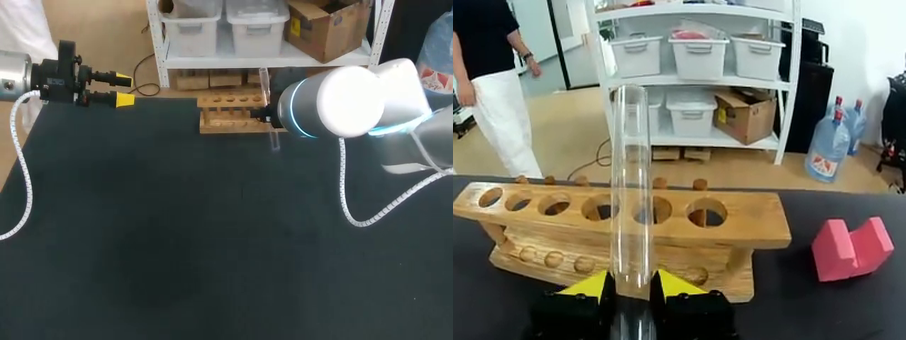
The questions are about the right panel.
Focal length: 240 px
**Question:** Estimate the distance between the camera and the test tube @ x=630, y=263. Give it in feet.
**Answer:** 0.3 feet or so.

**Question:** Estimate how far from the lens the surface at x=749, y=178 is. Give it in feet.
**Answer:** I'd say 4.7 feet.

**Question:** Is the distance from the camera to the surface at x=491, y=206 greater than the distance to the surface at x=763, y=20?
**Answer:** no

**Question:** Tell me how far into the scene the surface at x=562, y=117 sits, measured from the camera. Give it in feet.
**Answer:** Somewhere near 7.5 feet.

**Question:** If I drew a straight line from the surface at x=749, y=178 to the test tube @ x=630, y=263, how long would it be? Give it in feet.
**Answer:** I get 4.7 feet.

